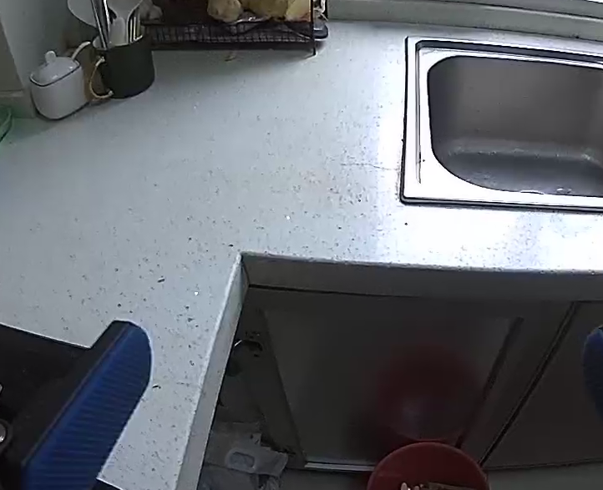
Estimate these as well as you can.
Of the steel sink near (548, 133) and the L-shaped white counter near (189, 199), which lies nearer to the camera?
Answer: The L-shaped white counter.
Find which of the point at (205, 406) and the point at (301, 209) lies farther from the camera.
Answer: The point at (301, 209).
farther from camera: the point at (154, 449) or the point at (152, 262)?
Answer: The point at (152, 262).
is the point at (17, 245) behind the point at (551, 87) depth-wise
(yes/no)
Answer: No.
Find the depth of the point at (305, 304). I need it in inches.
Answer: About 21 inches.
